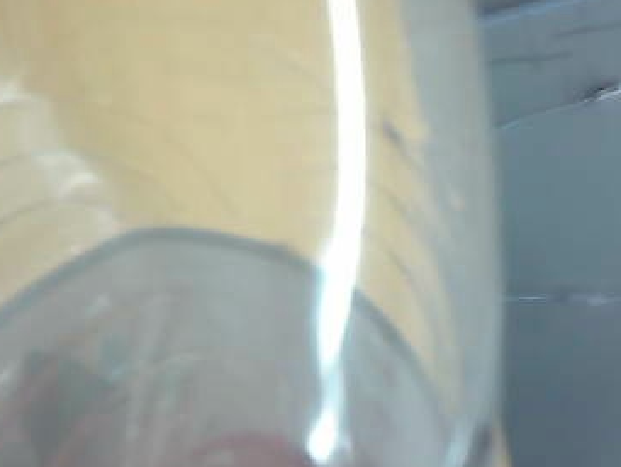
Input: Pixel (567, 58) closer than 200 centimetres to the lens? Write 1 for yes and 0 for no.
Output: 1
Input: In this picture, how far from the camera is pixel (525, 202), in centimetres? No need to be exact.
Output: Approximately 166 centimetres.
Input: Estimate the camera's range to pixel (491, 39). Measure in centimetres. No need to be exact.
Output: The camera is 164 centimetres from pixel (491, 39).
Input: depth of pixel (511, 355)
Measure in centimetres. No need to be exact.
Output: Depth: 172 centimetres.
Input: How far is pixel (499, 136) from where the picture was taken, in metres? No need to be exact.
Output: It's roughly 1.67 metres from the lens.
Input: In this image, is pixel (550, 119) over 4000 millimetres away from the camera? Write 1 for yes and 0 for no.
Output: 0
